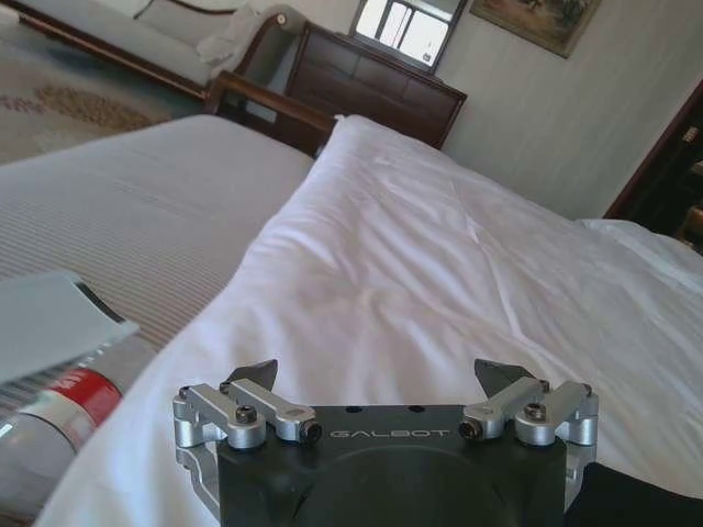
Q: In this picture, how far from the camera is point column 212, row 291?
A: 63.1 cm
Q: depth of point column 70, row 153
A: 83.3 cm
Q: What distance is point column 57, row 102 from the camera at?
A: 224.4 cm
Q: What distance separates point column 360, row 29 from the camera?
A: 315.1 cm
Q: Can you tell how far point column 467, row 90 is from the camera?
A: 330.3 cm
